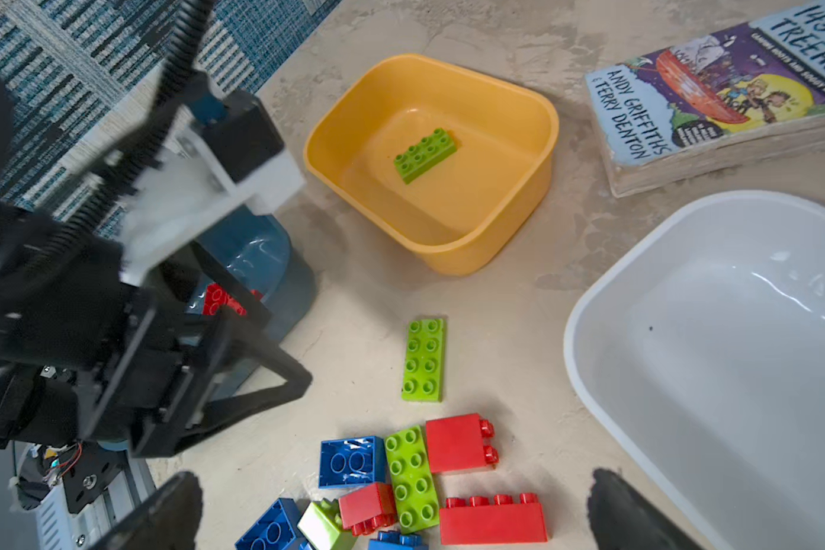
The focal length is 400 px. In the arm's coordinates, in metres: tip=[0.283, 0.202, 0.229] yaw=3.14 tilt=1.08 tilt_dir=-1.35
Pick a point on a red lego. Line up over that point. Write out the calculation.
Red lego: at (479, 523)
Where the gripper would land: (514, 532)
Offset right in the image ≈ -0.021 m
Offset up in the image ≈ 0.004 m
Image right, in the arm's axes = (cos(yaw), sin(yaw)) = (cos(3.14), sin(3.14)) = (-1.000, 0.002)
Image up, in the arm's axes = (-sin(yaw), cos(yaw)) = (-0.002, -1.000)
Move = offset right * image right + offset up * image up = -0.021 * (-1.000, 0.002) + 0.004 * (-0.002, -1.000) = (0.021, -0.004) m
Target = tip + move = (0.283, 0.202) + (0.021, -0.004) = (0.304, 0.198) m
Length of the move = sqrt(0.021^2 + (-0.004)^2) = 0.021 m
Lined up before the move (within 0.02 m)? 0.021 >= 0.02, so no
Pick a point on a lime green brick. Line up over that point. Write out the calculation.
Lime green brick: at (416, 495)
Where the gripper would land: (514, 532)
Offset right in the image ≈ -0.070 m
Offset up in the image ≈ 0.022 m
Image right, in the arm's axes = (cos(yaw), sin(yaw)) = (cos(3.14), sin(3.14)) = (-1.000, 0.002)
Image up, in the arm's axes = (-sin(yaw), cos(yaw)) = (-0.002, -1.000)
Move = offset right * image right + offset up * image up = -0.070 * (-1.000, 0.002) + 0.022 * (-0.002, -1.000) = (0.070, -0.022) m
Target = tip + move = (0.283, 0.202) + (0.070, -0.022) = (0.353, 0.180) m
Length of the move = sqrt(0.070^2 + (-0.022)^2) = 0.073 m
Lined up before the move (within 0.02 m)? 0.073 >= 0.02, so no
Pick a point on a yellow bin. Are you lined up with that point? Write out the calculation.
Yellow bin: at (467, 204)
Where the gripper would land: (514, 532)
Offset right in the image ≈ -0.008 m
Offset up in the image ≈ 0.263 m
Image right, in the arm's axes = (cos(yaw), sin(yaw)) = (cos(3.14), sin(3.14)) = (-1.000, 0.002)
Image up, in the arm's axes = (-sin(yaw), cos(yaw)) = (-0.002, -1.000)
Move = offset right * image right + offset up * image up = -0.008 * (-1.000, 0.002) + 0.263 * (-0.002, -1.000) = (0.007, -0.263) m
Target = tip + move = (0.283, 0.202) + (0.007, -0.263) = (0.290, -0.061) m
Length of the move = sqrt(0.007^2 + (-0.263)^2) = 0.263 m
Lined up (within 0.02 m)? 0.263 >= 0.02, so no
